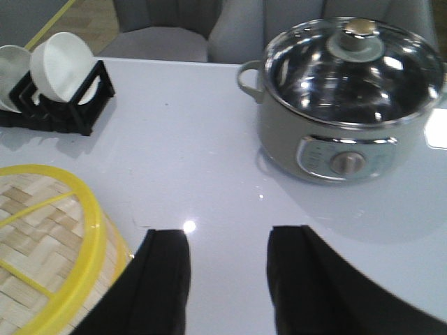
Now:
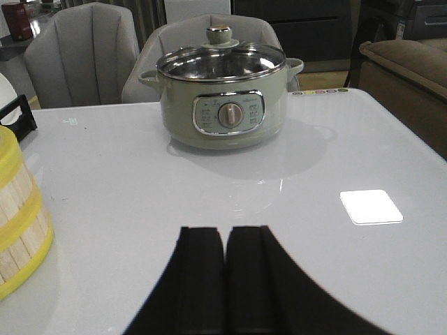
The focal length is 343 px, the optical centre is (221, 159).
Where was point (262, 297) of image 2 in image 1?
on the gripper
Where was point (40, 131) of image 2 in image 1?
[119, 100]
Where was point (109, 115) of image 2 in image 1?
[192, 83]
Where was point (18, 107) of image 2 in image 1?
[97, 78]
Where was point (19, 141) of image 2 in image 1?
[99, 113]
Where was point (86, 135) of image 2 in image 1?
[167, 116]
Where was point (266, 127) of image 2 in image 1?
[387, 170]
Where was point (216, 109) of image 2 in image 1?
[331, 155]
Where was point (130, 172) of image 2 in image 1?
[214, 193]
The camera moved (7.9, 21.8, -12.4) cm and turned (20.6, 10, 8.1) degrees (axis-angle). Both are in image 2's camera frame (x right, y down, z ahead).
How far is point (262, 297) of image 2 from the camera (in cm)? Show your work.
Same point in image 1: it moves with the camera, so can't triangulate
Estimated depth: about 8.6 cm
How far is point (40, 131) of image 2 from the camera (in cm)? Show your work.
Same point in image 1: (119, 100)
Lens distortion: small
Corrected for the turn = (119, 100) rotated by (-20.6, -10, -8.1) degrees = (49, 246)
Disparity in y = 246 - 131 = 115 px
Pixels from centre = 246 - 159 = 87 px
Depth = (focal length * move down - pixels from centre * move ahead) / disparity = (343 * 21.8 - 87 * (-12.4)) / 115 = (7477.4 - (-1078.8)) / 115 = 8556.2 / 115 = 74.4 cm
